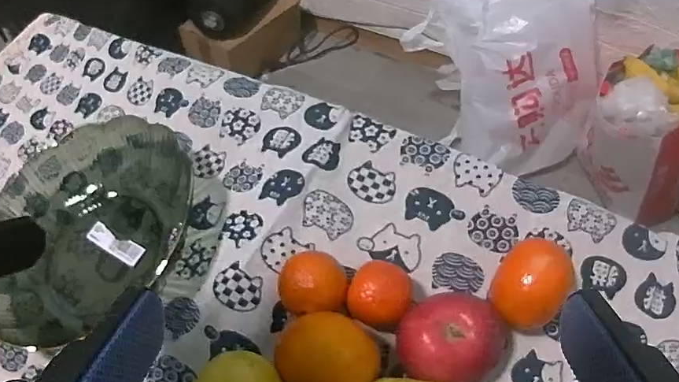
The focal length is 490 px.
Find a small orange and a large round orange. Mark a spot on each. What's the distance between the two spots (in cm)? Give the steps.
Small orange: pixel (313, 280), depth ≈ 31.7 cm
Large round orange: pixel (326, 357), depth ≈ 27.5 cm
Difference across the image ≈ 4.0 cm
Depth difference = 31.7 − 27.5 = 4.2 cm
Straight-line distance = √(difference across the image² + depth difference²) = √(4.0² + 4.2²) = 5.8 cm
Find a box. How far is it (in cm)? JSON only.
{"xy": [278, 27], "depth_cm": 104.4}
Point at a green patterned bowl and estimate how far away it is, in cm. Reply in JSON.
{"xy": [108, 198], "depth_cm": 44.1}
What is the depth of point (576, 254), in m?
0.353
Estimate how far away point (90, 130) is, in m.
0.476
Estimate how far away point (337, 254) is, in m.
0.369
